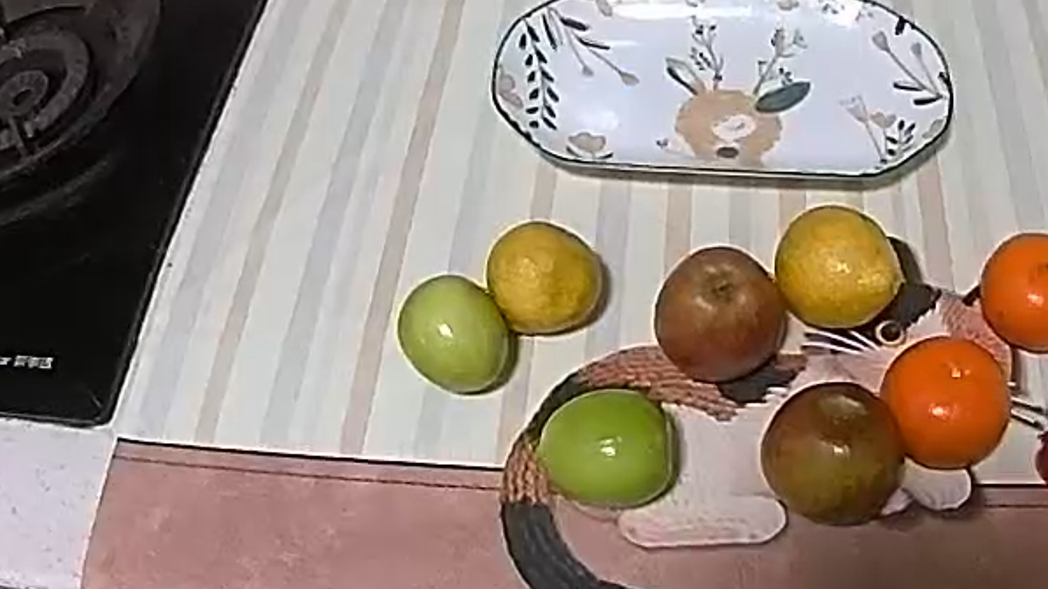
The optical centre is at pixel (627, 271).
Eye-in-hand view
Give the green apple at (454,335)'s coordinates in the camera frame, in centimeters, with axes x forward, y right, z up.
(52.1, -9.2, -2.3)
